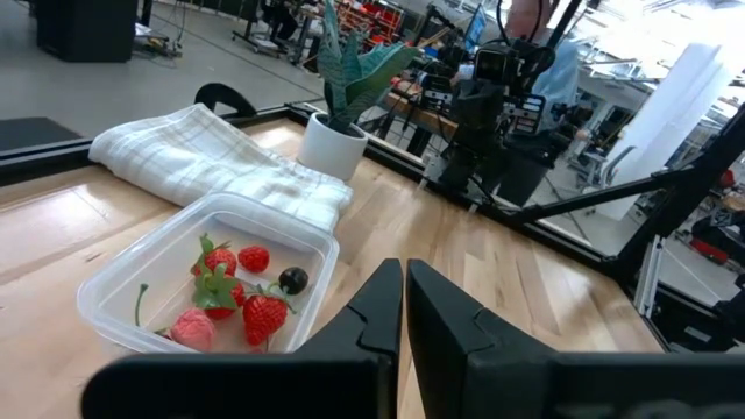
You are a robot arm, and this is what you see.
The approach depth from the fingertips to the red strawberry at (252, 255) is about 20.6 centimeters.
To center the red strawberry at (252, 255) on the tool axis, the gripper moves 12.0 centimeters left and 9.5 centimeters down.
